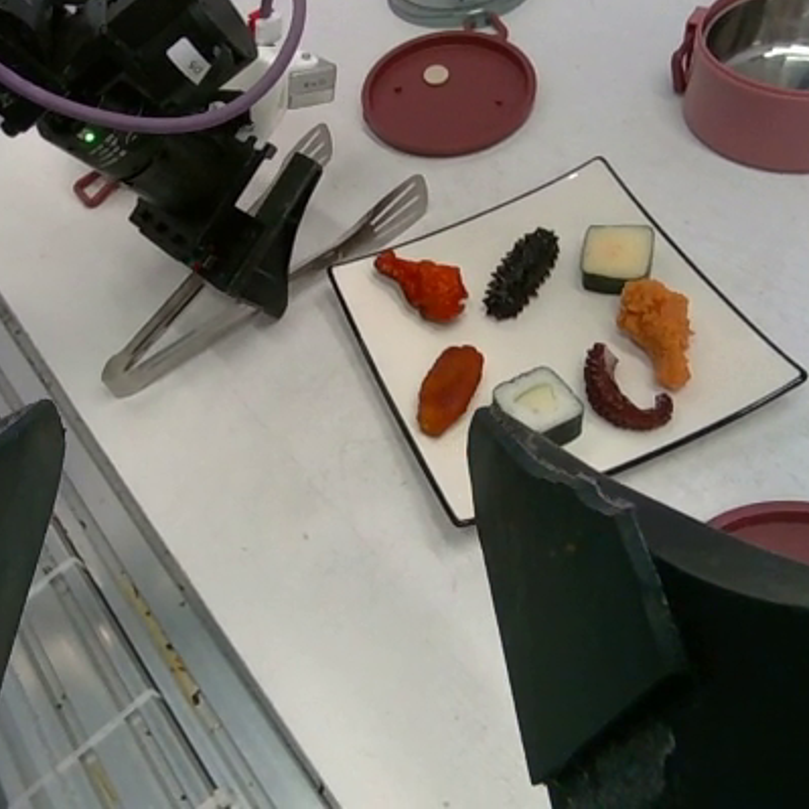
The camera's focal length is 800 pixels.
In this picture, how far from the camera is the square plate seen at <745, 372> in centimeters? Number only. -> 46.9
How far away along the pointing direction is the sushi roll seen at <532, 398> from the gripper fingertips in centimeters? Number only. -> 17.8
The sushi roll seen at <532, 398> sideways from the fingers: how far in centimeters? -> right 14.0
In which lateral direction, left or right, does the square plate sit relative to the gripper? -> right
